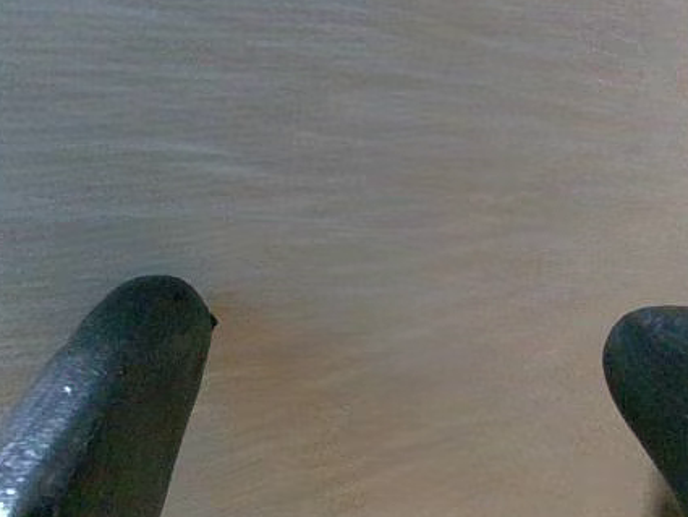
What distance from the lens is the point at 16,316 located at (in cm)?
9.5

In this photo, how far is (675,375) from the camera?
0.08 m

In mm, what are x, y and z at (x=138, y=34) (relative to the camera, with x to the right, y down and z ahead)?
(-27, -30, 88)

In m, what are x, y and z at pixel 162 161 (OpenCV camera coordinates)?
(-0.026, -0.014, 0.095)

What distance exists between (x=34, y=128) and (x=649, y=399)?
0.296 ft

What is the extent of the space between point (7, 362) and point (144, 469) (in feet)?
0.11

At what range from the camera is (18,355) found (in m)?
0.10

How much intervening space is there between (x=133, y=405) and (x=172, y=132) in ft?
0.13

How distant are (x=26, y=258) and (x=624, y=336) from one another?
0.09m

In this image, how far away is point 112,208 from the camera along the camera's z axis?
95 millimetres

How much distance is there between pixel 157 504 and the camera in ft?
0.27

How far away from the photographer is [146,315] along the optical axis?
3.29 inches

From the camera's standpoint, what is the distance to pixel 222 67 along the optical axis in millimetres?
95

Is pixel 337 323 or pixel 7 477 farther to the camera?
pixel 337 323

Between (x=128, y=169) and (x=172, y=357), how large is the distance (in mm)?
28

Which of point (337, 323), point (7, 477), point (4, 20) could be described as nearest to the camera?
point (7, 477)

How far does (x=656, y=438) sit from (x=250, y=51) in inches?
3.11

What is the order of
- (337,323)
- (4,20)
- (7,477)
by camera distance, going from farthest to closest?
1. (337,323)
2. (4,20)
3. (7,477)

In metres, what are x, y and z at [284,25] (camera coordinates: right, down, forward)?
(-0.009, -0.034, 0.097)

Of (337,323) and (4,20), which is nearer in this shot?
(4,20)

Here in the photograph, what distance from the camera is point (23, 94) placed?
86mm

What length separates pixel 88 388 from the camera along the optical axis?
0.225 ft
